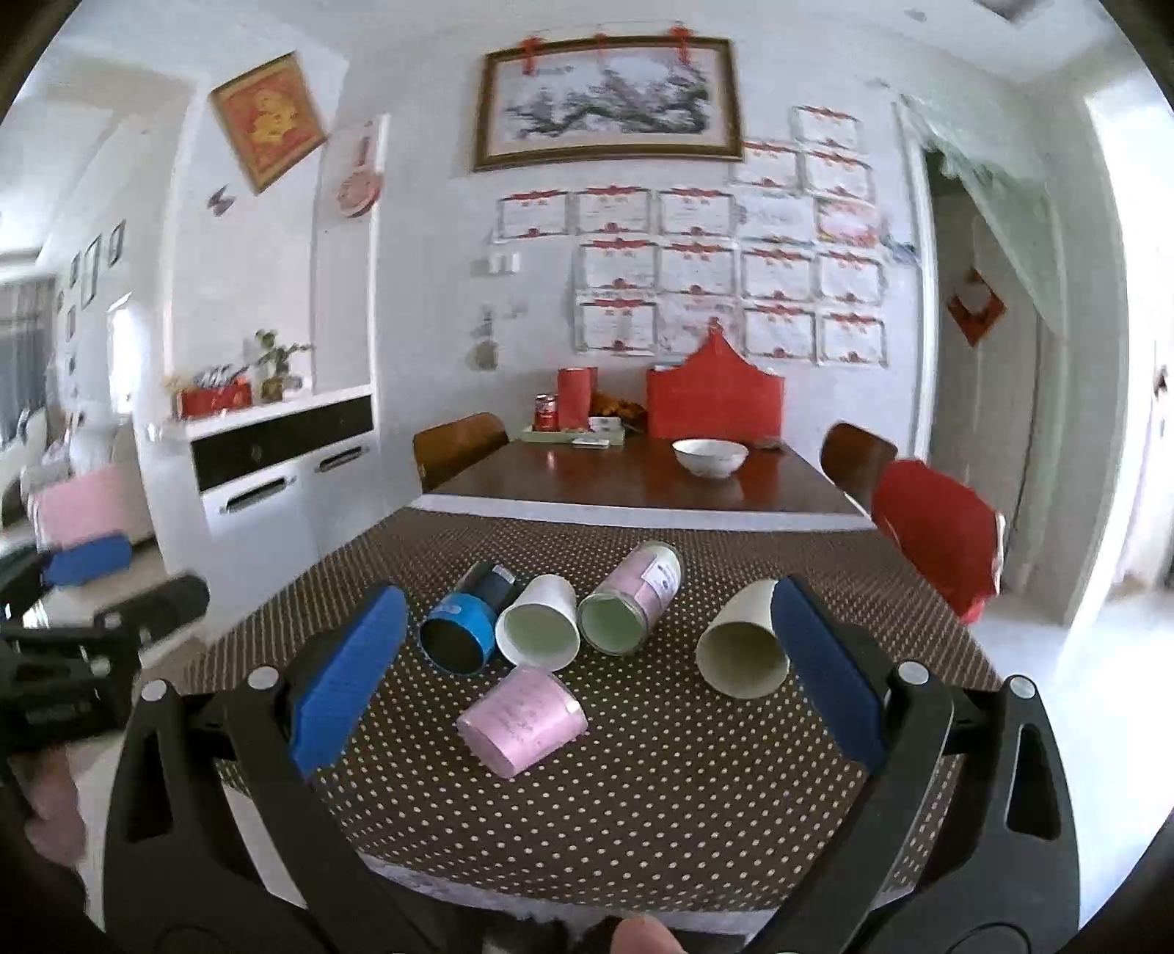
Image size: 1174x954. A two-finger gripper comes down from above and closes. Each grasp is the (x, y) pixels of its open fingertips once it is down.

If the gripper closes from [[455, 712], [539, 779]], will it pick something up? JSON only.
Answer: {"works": true}

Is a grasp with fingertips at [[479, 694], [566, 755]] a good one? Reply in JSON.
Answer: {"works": true}

